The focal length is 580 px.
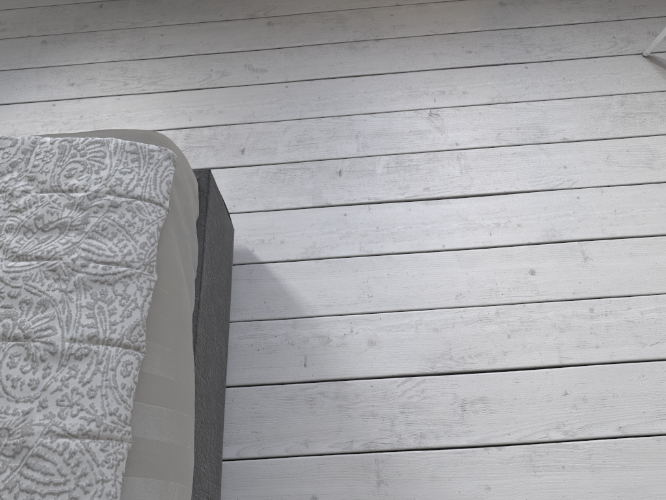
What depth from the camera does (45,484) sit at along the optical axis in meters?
0.78

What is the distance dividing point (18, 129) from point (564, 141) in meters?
1.76

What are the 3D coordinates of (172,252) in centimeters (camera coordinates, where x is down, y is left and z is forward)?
(1, 30, 107)

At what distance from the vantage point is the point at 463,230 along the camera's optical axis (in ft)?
5.31

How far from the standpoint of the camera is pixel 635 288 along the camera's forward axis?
1.50m

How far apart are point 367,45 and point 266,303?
3.36 ft

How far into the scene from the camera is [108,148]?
1.09m

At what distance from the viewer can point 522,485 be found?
1280 mm

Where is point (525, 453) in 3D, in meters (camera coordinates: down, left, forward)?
(0.47, -0.44, 1.31)

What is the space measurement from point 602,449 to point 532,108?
3.41 feet

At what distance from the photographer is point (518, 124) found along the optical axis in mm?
1797

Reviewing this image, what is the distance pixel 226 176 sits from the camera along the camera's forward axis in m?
1.77

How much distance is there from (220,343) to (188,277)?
0.30m

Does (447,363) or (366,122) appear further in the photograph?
(366,122)

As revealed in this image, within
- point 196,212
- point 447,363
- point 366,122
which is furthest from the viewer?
point 366,122

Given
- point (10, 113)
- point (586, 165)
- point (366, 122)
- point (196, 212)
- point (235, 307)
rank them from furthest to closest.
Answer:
point (10, 113) → point (366, 122) → point (586, 165) → point (235, 307) → point (196, 212)

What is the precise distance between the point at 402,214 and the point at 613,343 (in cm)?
64

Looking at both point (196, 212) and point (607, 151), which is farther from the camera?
point (607, 151)

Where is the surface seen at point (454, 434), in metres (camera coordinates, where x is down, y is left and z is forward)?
(0.43, -0.28, 1.34)

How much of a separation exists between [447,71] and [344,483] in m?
1.33

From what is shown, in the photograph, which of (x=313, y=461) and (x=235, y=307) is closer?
(x=313, y=461)

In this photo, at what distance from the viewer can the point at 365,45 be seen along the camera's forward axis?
6.63ft

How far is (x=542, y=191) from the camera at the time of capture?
5.49ft
